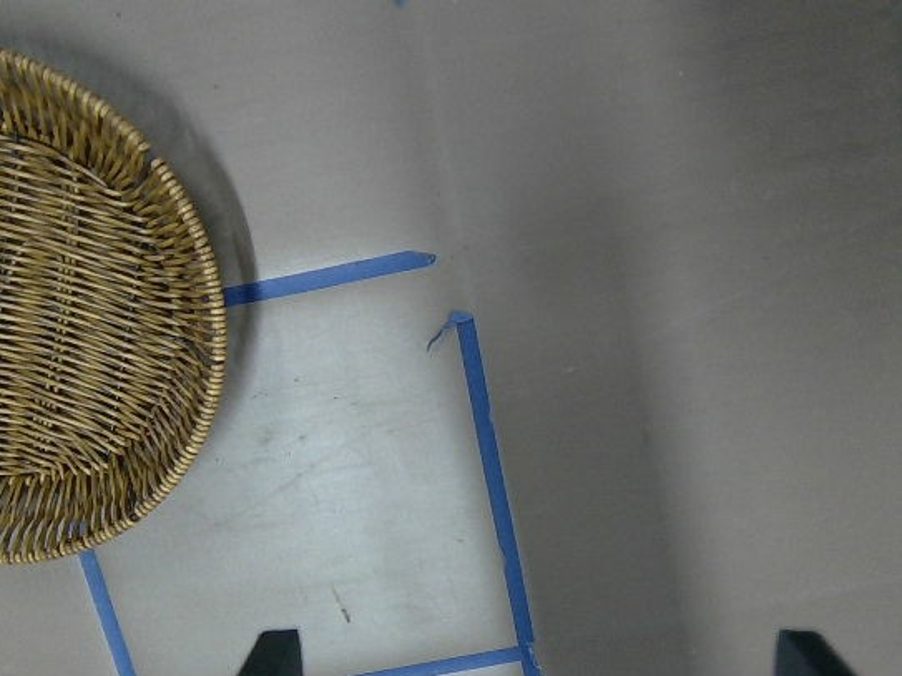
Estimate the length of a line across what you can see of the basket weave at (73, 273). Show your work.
Actual span ~ 22.7 cm
Endpoints: (73, 83), (73, 552)
Apparent span = 552 - 83 = 469 px
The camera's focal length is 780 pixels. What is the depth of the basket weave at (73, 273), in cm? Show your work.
Depth = focal length * actual span / apparent span = 780 * 22.7 / 469 = 37.8 cm
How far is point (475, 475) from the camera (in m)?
0.429
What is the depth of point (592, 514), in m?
0.437
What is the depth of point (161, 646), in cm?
45.6
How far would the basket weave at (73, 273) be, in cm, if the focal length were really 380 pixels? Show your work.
Depth = focal length * actual span / apparent span = 380 * 22.7 / 469 = 18.4 cm
